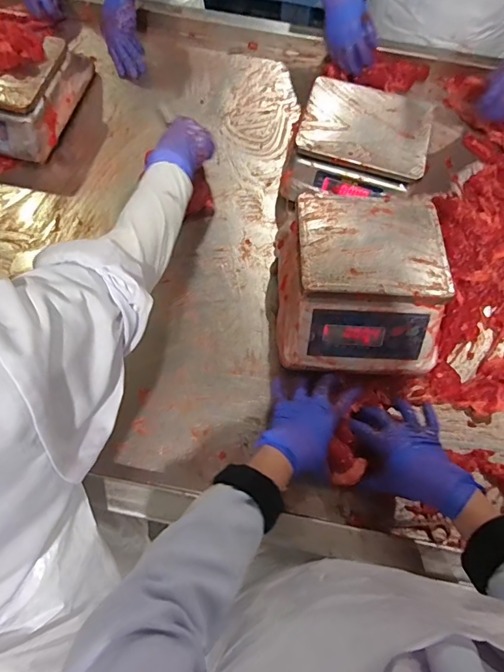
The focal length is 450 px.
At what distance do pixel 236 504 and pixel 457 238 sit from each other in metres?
0.624

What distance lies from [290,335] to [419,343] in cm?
18.4

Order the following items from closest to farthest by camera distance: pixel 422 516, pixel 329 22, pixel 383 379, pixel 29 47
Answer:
pixel 422 516 < pixel 383 379 < pixel 29 47 < pixel 329 22

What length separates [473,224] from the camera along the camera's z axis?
812mm

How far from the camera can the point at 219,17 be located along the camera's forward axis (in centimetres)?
101.1

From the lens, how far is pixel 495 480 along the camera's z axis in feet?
2.074

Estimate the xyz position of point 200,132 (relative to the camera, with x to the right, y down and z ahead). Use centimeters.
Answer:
(-8.0, -31.3, 69.1)

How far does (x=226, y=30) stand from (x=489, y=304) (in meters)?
0.821

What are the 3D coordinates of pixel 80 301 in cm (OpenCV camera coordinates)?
(-15.0, -3.0, 39.3)

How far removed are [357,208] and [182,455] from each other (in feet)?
1.414

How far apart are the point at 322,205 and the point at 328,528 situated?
440 millimetres

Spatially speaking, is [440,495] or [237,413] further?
[237,413]

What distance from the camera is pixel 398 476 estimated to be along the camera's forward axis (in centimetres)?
55.5

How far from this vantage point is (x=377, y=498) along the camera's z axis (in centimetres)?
62.4

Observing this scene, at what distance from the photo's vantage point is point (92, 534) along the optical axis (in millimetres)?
515

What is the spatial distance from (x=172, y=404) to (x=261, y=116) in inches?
24.92

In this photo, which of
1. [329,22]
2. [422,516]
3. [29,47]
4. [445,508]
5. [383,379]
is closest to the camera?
[445,508]

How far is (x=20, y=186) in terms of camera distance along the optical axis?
2.694 feet

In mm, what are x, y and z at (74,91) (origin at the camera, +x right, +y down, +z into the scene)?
(-344, -474, 870)

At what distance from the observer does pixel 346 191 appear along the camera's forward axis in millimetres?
781

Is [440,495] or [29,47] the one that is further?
[29,47]

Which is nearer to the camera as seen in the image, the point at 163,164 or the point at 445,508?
the point at 445,508

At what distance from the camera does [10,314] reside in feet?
1.091
